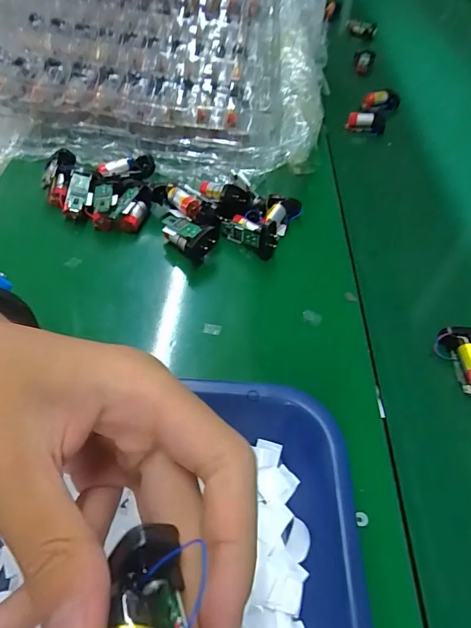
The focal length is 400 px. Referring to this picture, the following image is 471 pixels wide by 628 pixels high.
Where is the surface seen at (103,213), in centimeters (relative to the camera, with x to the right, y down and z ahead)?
(-11.2, -8.6, 34.2)

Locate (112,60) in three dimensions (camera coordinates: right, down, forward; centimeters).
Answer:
(-12.9, -26.6, 42.2)

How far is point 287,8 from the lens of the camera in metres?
0.577

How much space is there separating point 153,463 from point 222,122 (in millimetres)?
332

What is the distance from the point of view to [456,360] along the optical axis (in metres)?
0.307

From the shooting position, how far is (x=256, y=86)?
0.440 meters

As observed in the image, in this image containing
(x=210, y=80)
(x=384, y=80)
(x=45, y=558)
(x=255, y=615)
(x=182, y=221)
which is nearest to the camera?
(x=45, y=558)

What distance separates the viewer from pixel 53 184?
362 mm

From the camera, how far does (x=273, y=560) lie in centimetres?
20.9

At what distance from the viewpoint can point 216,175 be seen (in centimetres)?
40.9

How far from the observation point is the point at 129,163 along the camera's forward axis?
38.5 centimetres

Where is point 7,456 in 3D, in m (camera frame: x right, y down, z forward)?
(-0.066, 0.042, 0.117)

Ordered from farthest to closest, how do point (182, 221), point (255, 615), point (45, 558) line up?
point (182, 221), point (255, 615), point (45, 558)

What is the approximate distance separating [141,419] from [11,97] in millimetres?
380

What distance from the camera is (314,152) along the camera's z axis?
1.468ft

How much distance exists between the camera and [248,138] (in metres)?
0.388

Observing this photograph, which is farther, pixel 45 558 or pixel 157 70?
pixel 157 70

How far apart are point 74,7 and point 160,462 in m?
0.594

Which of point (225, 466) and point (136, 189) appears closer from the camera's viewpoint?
point (225, 466)

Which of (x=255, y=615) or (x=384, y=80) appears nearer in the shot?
(x=255, y=615)

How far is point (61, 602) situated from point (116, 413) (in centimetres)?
4.6

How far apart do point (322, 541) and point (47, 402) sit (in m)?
0.164

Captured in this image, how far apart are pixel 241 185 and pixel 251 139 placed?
0.177 ft
